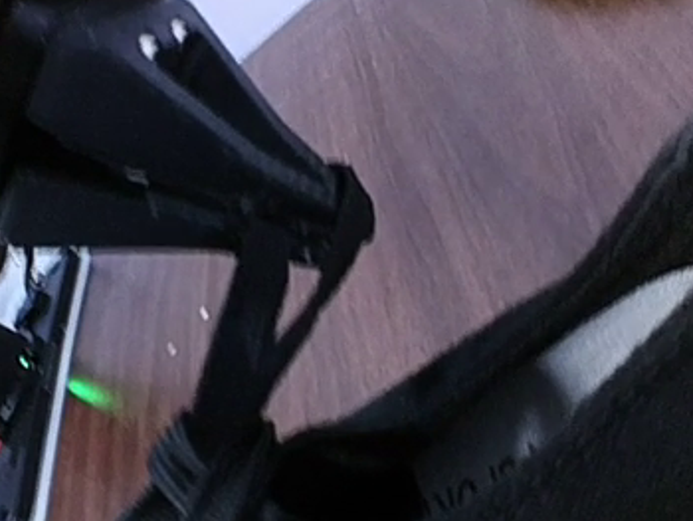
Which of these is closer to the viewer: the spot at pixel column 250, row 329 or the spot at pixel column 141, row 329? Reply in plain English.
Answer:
The spot at pixel column 250, row 329 is nearer the lens.
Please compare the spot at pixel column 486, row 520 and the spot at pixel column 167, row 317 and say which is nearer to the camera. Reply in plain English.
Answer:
It's the spot at pixel column 486, row 520.
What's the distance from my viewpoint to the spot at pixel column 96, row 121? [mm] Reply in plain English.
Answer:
Its depth is about 118 millimeters.
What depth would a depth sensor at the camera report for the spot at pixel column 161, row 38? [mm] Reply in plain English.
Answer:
It's 135 millimeters away.
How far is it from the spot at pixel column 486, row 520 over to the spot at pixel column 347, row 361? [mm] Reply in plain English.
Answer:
Best guess: 125 millimeters.
